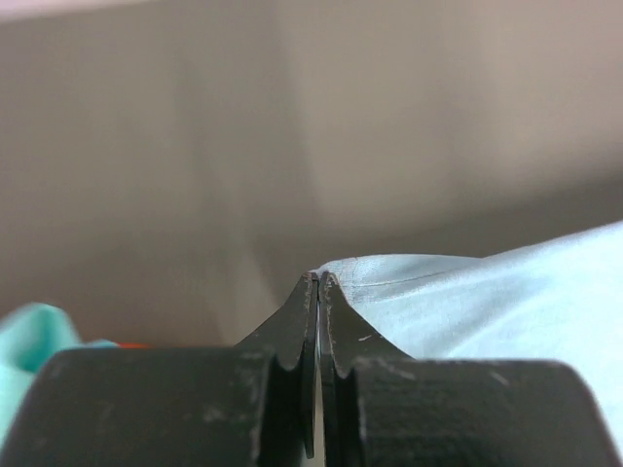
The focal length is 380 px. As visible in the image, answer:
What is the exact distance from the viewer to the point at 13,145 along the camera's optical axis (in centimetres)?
21.3

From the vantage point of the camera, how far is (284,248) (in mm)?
220

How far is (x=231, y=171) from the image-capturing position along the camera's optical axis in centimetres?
22.0

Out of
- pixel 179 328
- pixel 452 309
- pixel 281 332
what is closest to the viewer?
pixel 281 332

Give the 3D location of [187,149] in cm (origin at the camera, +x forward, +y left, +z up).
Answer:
(21.9, 7.4, 4.9)

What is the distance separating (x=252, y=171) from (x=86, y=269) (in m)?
0.110

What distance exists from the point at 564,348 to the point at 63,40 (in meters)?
0.331

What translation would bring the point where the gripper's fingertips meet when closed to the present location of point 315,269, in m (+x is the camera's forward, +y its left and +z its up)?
(0.071, 0.001, -0.001)

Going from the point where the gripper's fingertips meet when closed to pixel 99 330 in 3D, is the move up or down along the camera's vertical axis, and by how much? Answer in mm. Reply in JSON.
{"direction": "down", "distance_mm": 35}

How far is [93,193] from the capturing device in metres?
0.215

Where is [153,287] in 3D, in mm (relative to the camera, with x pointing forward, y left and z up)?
(216, 93, -30)

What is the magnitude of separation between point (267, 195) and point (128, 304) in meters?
0.100

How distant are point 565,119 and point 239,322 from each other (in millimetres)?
231

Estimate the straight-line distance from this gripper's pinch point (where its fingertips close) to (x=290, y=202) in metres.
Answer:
0.082

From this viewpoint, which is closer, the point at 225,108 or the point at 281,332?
the point at 281,332

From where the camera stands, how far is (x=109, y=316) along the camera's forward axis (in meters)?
0.214

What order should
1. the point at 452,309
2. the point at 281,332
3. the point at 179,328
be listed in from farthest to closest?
the point at 179,328, the point at 452,309, the point at 281,332

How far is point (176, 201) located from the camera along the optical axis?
0.218 meters

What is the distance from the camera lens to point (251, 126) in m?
0.221

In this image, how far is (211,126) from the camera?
0.220 m

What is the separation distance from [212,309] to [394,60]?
0.181 meters

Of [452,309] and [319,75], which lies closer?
[452,309]

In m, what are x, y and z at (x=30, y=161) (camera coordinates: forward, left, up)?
(0.214, 0.163, 0.041)

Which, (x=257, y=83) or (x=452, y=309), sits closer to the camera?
(x=452, y=309)

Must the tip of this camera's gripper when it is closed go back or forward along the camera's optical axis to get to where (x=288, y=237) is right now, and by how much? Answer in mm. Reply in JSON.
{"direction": "forward", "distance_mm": 71}

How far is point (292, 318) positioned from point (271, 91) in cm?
16.4

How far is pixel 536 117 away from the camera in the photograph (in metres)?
0.230
